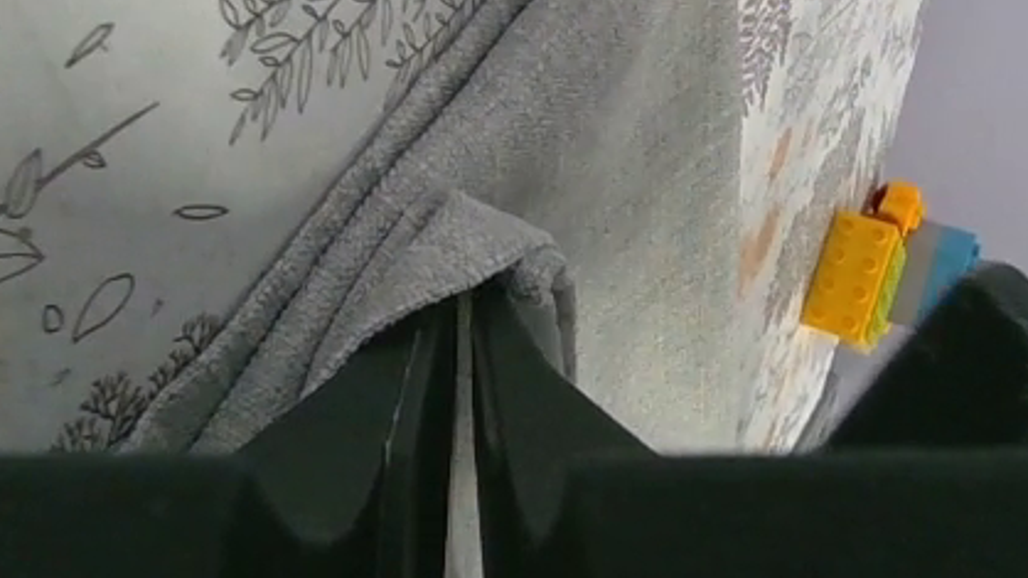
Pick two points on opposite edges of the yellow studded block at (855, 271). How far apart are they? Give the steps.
True span ≈ 6.3 cm
Opposite edges: (832, 333), (875, 220)
Apparent span = √((875 − 832)² + (333 − 220)²) = 121 px
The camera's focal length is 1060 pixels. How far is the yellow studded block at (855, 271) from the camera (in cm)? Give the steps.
Distance from the camera = focal length × true span / apparent span = 1060 × 6.3 / 121 = 55.2 cm
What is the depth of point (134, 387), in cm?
11.6
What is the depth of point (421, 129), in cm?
15.4
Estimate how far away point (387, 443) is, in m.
0.088
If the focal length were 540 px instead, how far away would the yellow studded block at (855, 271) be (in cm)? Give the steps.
Distance from the camera = focal length × true span / apparent span = 540 × 6.3 / 121 = 28.1 cm
